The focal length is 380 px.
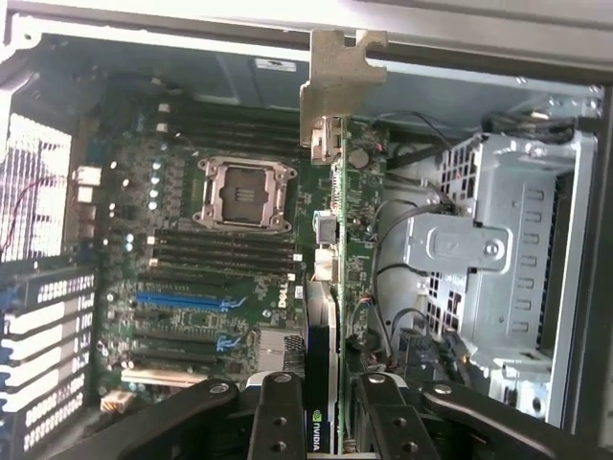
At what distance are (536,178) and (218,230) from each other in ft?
0.979

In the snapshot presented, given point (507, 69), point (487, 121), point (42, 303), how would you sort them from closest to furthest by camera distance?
point (507, 69) → point (42, 303) → point (487, 121)

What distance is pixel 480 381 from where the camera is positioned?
315 millimetres

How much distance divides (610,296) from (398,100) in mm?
213

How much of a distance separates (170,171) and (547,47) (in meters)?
0.428

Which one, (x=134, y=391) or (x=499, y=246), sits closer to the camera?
(x=499, y=246)

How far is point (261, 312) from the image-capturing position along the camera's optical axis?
397 mm

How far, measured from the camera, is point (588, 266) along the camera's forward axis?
9.95 inches

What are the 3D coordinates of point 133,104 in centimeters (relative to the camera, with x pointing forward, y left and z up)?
(38.7, 17.8, 13.4)

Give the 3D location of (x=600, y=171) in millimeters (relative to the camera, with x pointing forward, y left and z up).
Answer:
(251, -198, 43)

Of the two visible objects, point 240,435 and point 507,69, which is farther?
point 507,69

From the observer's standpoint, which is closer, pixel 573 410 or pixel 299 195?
pixel 573 410

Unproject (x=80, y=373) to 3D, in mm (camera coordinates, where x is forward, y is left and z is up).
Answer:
(377, 227, -140)

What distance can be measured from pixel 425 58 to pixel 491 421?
22.8cm

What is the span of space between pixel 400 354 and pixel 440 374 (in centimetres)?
4.2

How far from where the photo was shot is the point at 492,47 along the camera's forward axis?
0.409m

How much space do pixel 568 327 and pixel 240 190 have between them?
0.302 m

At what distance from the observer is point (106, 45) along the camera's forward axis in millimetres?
260

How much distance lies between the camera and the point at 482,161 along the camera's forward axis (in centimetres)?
31.8

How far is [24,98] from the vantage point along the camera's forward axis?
0.888 feet

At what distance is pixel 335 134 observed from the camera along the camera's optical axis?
0.472 ft

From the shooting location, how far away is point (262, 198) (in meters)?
0.391

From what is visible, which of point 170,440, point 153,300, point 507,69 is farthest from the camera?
point 153,300
